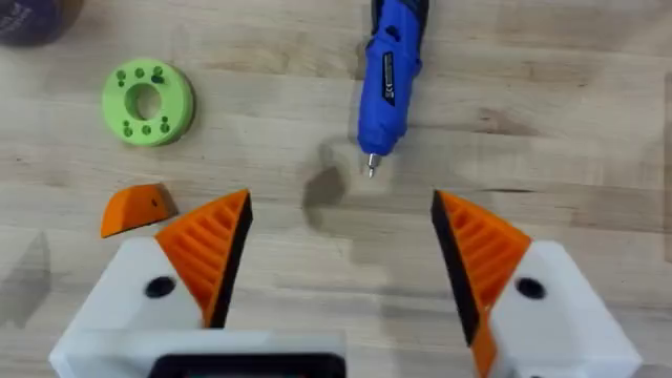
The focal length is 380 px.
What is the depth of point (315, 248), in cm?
41.6
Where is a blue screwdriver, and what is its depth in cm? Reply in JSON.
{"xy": [400, 15], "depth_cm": 36.1}
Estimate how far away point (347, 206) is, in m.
0.413
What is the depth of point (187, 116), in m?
0.397
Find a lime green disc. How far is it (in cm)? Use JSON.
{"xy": [143, 72], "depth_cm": 39.6}
